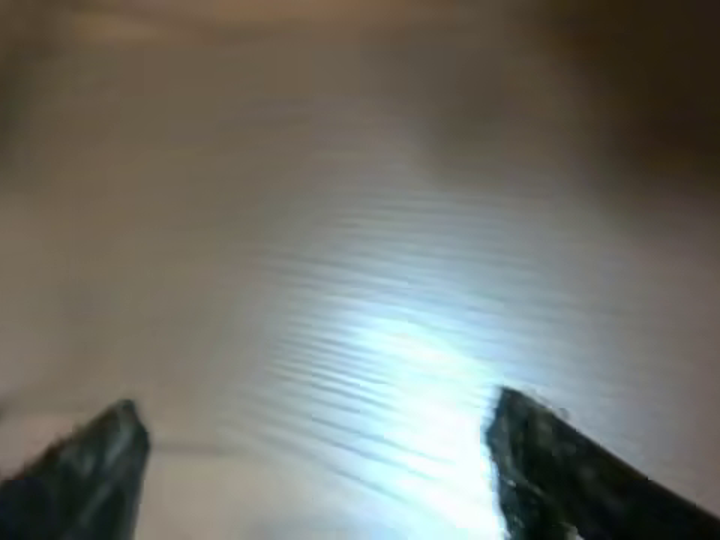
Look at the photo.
I need to know: is pixel (647, 302) nearer the camera than pixel (164, 222) is? Yes.
Find the real distance, not the image one, between pixel (647, 302) and pixel (230, 26). Report lengths in centimetres. Just the number. 16.2
What depth does the camera see pixel (491, 60) at? Report lengths in centimetres. Just the number. 14.5
Who is nearer to the camera, pixel (206, 428) or pixel (456, 323)? pixel (456, 323)
